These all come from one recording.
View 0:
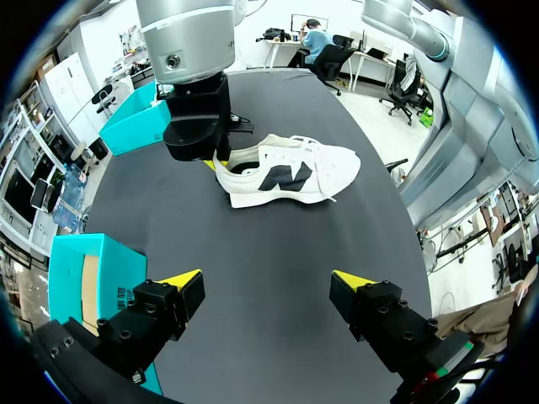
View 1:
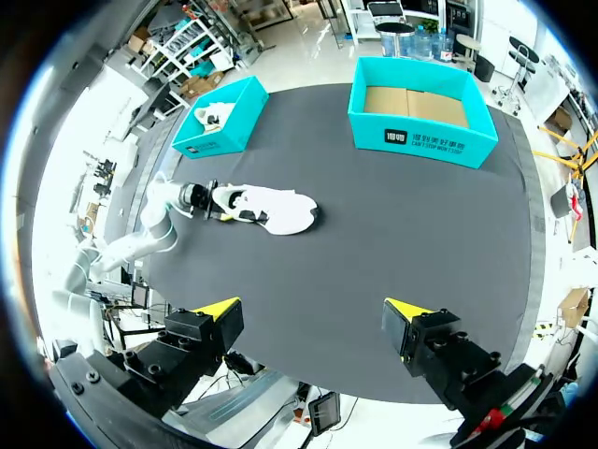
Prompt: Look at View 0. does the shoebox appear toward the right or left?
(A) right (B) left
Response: B

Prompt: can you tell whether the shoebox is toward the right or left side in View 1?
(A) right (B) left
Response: A

